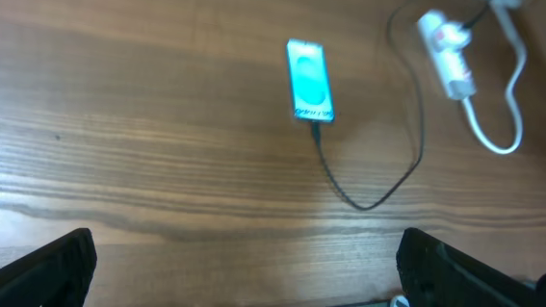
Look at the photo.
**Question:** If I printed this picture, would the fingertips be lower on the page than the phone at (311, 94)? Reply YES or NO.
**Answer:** YES.

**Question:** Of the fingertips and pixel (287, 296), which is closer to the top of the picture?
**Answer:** The fingertips are closer to the top edge than pixel (287, 296).

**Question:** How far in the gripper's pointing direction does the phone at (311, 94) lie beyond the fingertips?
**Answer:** Looks like 16.2 in.

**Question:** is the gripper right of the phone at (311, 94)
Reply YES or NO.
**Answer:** NO

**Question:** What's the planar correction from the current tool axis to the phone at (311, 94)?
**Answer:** Go 3.9 in to the right and 3.6 in down.

